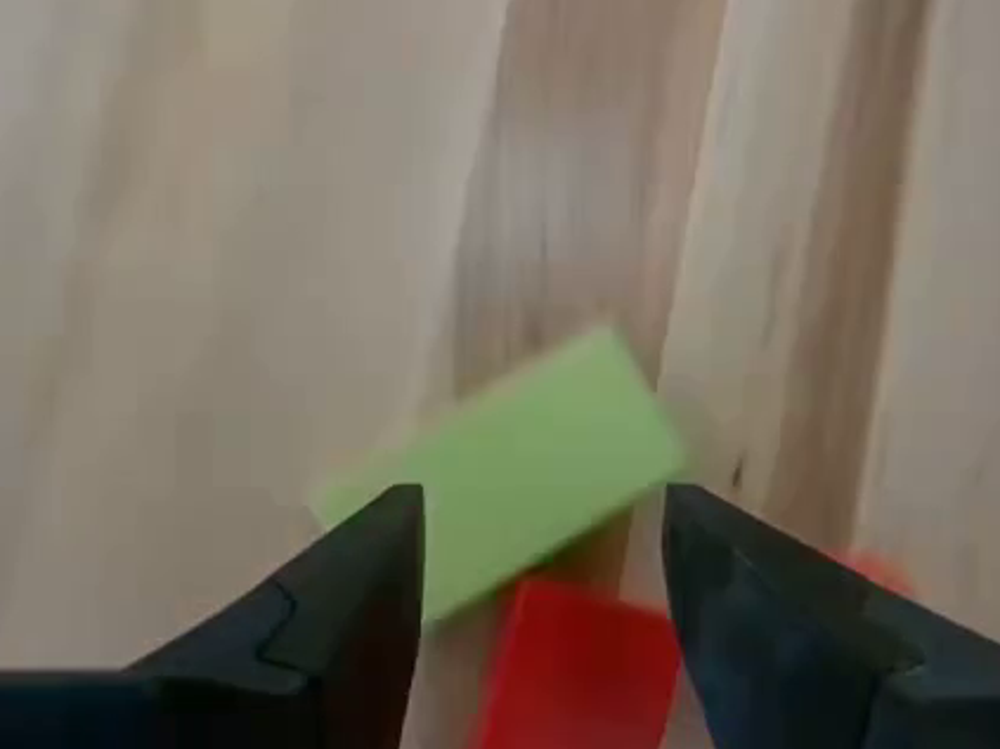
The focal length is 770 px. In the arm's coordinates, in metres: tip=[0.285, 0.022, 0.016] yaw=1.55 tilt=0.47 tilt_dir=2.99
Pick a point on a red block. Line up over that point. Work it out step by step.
Red block: at (585, 667)
Spot straight below the gripper: (536, 516)
Gap right in the picture ~ 0.008 m
Gap up in the picture ~ -0.025 m
Picture right, in the arm's axes = (cos(yaw), sin(yaw)) = (cos(1.55), sin(1.55)) = (0.021, 1.000)
Picture up, in the arm's axes = (-sin(yaw), cos(yaw)) = (-1.000, 0.021)
Move = gap right * picture right + gap up * picture up = 0.008 * (0.021, 1.000) + (-0.025) * (-1.000, 0.021) = (0.025, 0.007) m
New position = tip + move = (0.285, 0.022) + (0.025, 0.007) = (0.310, 0.029) m
Distance to move = sqrt(0.025**2 + 0.007**2) = 0.026 m
Lined up before the move (within 0.02 m)? 0.026 >= 0.02, so no
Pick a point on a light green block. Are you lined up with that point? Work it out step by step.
Light green block: at (502, 478)
Spot straight below the gripper: (536, 516)
Gap right in the picture ~ -0.006 m
Gap up in the picture ~ 0.006 m
Picture right, in the arm's axes = (cos(yaw), sin(yaw)) = (cos(1.55), sin(1.55)) = (0.021, 1.000)
Picture up, in the arm's axes = (-sin(yaw), cos(yaw)) = (-1.000, 0.021)
Move = gap right * picture right + gap up * picture up = -0.006 * (0.021, 1.000) + 0.006 * (-1.000, 0.021) = (-0.006, -0.006) m
New position = tip + move = (0.285, 0.022) + (-0.006, -0.006) = (0.279, 0.016) m
Distance to move = sqrt((-0.006)**2 + (-0.006)**2) = 0.008 m
Lined up (within 0.02 m)? 0.008 < 0.02, so yes
